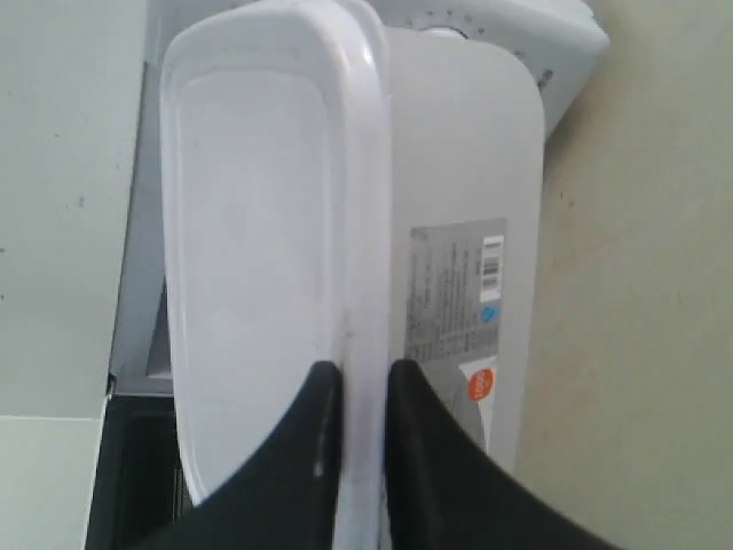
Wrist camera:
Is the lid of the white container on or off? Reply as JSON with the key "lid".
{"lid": "on"}
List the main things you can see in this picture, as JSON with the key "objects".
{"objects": ["white plastic container", "grey label with a barcode", "round orange sticker", "dark gripper fingers", "white object behind the container", "beige surface"]}
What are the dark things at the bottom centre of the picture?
The gripper's fingers
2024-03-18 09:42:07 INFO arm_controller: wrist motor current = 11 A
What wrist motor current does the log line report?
The log line reports a wrist motor current of 11 A.
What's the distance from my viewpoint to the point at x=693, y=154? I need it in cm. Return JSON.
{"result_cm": 28.5}
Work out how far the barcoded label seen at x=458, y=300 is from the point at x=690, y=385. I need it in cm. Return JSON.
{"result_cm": 19.3}
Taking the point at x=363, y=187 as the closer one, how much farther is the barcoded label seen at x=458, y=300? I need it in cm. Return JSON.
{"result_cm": 2.3}
